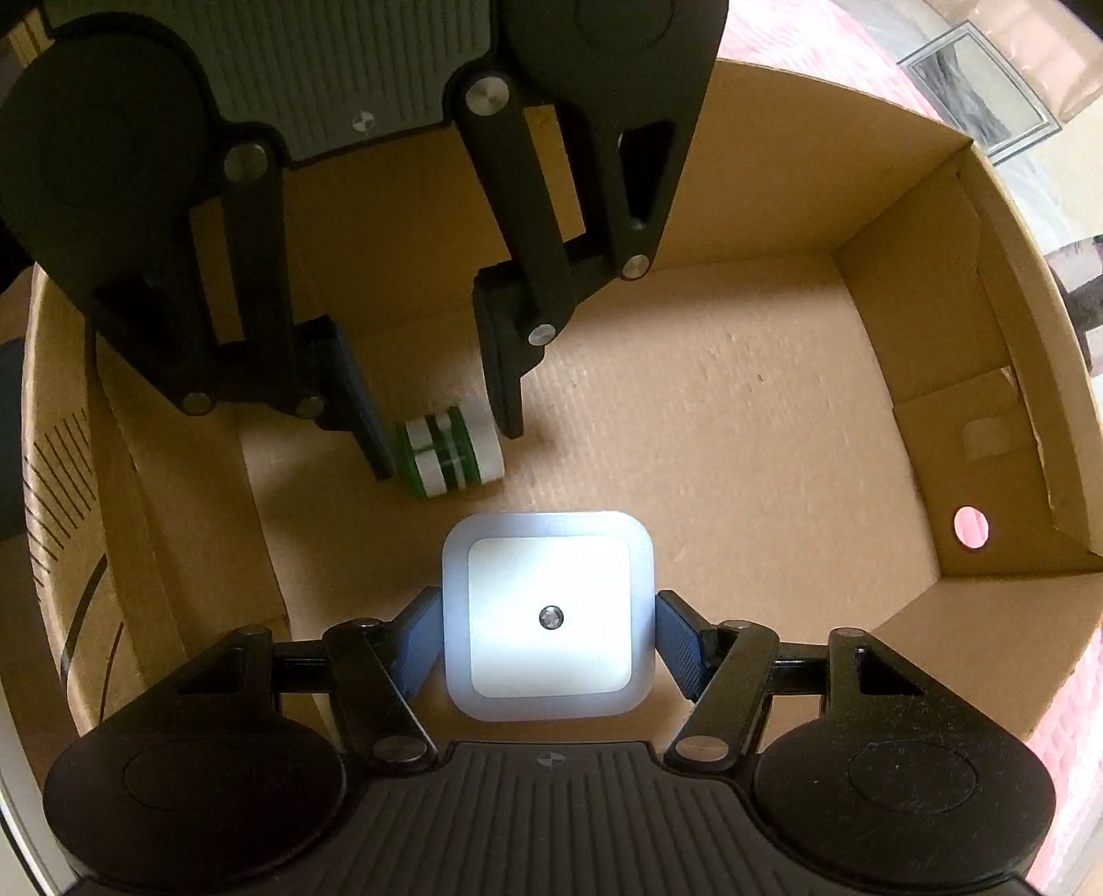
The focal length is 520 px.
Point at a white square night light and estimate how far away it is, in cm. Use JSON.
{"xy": [549, 598], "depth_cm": 14.2}
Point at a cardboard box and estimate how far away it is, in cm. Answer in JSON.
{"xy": [844, 355], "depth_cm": 24.8}
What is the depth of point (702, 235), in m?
0.207
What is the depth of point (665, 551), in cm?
21.0
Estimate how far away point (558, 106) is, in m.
0.078
